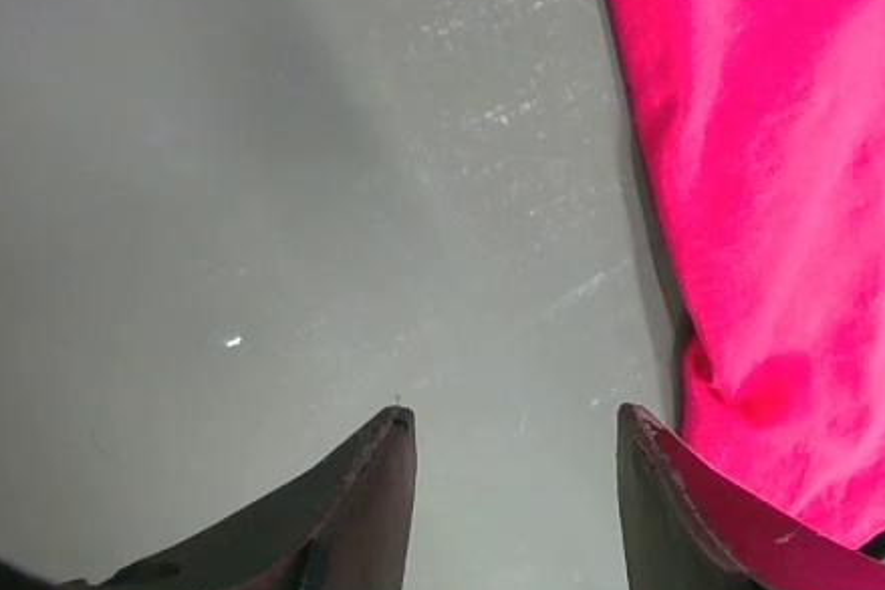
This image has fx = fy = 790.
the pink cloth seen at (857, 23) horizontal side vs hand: right
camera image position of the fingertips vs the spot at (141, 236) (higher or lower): lower
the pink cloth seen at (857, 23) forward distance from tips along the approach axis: 142 millimetres
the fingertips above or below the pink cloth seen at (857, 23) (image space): below
